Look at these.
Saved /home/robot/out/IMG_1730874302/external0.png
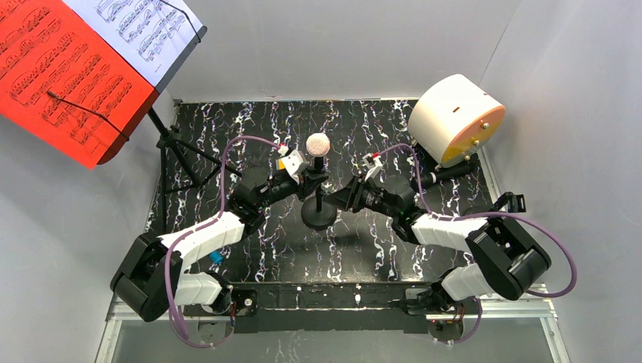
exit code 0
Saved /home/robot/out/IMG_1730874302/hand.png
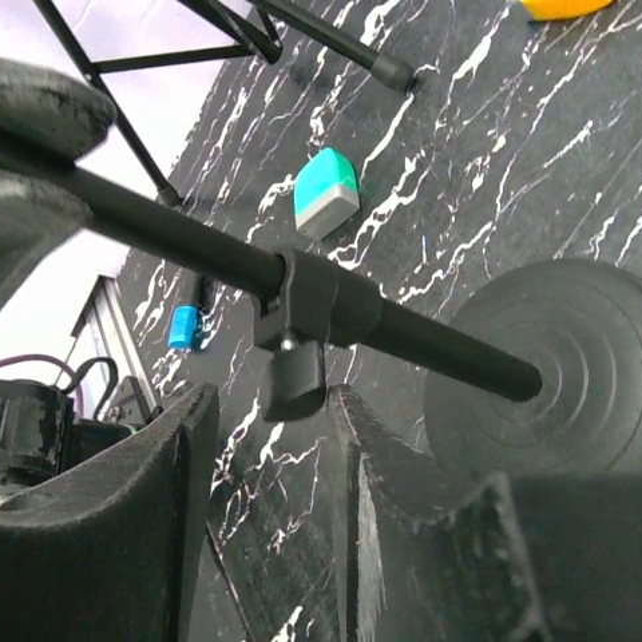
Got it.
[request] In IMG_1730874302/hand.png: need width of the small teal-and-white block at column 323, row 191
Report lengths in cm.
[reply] It's about 5.2 centimeters across.
